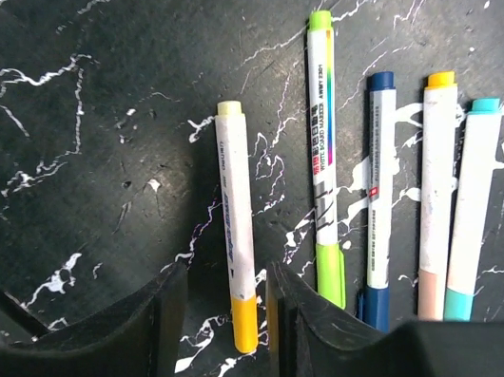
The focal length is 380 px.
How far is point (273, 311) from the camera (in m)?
0.122
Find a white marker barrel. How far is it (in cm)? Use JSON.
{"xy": [440, 90], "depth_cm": 15.9}
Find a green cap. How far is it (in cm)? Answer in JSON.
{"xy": [331, 258], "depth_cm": 17.8}
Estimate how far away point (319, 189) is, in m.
0.169
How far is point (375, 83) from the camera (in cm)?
16.0
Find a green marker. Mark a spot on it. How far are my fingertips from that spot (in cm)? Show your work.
Where the fingertips would meet: pixel (225, 268), depth ≈ 14.9 cm
Green marker: pixel (319, 35), depth ≈ 15.1 cm
Ahead = object depth - fingertip depth = 15.1 - 14.9 = 0.2 cm
Right of the fingertips ≈ 3.8 cm
Down from the fingertips ≈ -9.5 cm
Total distance = √(ahead² + right² + down²) = √(0.2² + 3.8² + (-9.5)²) = 10.2 cm
